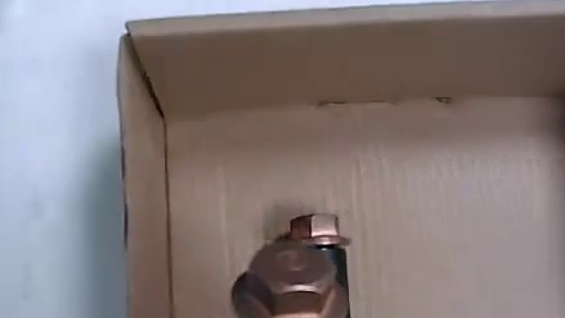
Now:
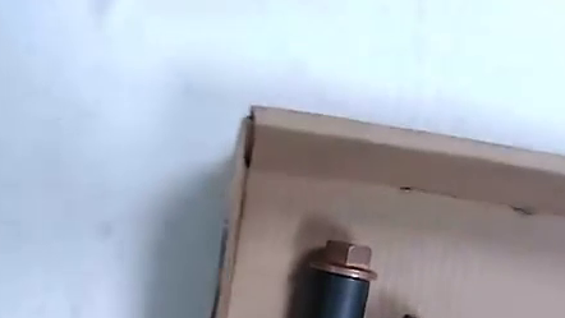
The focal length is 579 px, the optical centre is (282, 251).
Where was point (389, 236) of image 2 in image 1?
[321, 157]
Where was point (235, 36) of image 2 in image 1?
[131, 3]
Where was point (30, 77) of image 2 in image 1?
out of view
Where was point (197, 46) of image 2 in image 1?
[97, 21]
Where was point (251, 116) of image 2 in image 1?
[128, 33]
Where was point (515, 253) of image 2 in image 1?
[452, 146]
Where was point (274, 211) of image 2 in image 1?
[203, 158]
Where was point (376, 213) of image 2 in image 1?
[303, 138]
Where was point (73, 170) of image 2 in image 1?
[3, 161]
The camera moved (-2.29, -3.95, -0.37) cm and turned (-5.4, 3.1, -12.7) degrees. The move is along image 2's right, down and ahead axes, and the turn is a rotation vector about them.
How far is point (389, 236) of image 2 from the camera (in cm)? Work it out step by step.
In image 1: (321, 157)
Lens distortion: small
Without the rotation = (321, 157) rotated by (5.4, -3.1, 12.7) degrees = (316, 108)
Shift in y = 108 - 236 = -128 px
Pixels from centre = 108 - 251 = -143 px
Depth = (focal length * move down - pixels from centre * move ahead) / shift = (579 * (-3.95) - (-143) * (-0.37)) / (-128) = (-2287.05 - 52.91) / (-128) = -2339.96 / (-128) = 18.3 cm
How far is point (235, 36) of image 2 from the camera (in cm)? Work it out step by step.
In image 1: (131, 3)
Lens distortion: small
Without the rotation = (131, 3) rotated by (5.4, -3.1, 12.7) degrees = (157, -101)
Shift in y = -101 - 36 = -137 px
Pixels from centre = -101 - 251 = -352 px
Depth = (focal length * move down - pixels from centre * move ahead) / shift = (579 * (-3.95) - (-352) * (-0.37)) / (-137) = (-2287.05 - 130.24) / (-137) = -2417.29 / (-137) = 17.6 cm
